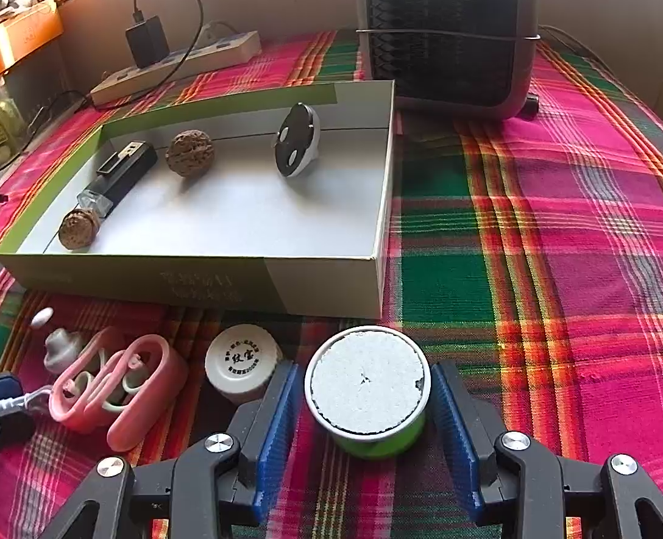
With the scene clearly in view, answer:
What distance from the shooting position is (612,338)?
117 millimetres

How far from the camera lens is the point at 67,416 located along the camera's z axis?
0.114 metres

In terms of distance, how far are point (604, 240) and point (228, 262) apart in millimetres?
172

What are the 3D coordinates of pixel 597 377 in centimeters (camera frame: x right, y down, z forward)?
(9.8, 4.0, 11.0)

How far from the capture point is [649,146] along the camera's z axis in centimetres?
19.8

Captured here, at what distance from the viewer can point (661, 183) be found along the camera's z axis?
0.171m

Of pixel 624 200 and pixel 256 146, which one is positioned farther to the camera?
pixel 256 146

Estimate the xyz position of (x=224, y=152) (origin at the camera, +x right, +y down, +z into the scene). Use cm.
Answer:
(-7.4, -8.0, 24.1)

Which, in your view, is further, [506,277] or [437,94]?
[437,94]

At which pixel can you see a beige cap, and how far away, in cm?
(244, 361), 11.9 cm

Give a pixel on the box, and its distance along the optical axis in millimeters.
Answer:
[183,281], 145 millimeters

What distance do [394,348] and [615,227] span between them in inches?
5.80

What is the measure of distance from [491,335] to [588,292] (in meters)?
0.052

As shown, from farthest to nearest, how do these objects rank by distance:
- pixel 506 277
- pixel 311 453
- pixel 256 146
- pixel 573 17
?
pixel 573 17 > pixel 256 146 > pixel 506 277 > pixel 311 453

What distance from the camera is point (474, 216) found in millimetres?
171

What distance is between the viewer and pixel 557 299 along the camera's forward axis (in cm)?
13.4

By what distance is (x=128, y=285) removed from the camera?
0.510 feet

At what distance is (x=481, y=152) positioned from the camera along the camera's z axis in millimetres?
202

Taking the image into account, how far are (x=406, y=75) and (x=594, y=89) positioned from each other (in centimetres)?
21.9

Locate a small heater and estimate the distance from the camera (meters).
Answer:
(448, 32), 0.181 meters
